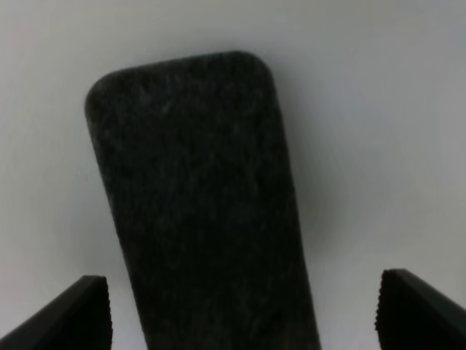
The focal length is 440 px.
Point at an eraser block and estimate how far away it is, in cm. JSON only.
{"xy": [196, 203], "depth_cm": 11.1}
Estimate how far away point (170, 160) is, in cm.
10.8
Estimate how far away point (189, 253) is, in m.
0.113
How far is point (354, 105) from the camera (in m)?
0.128
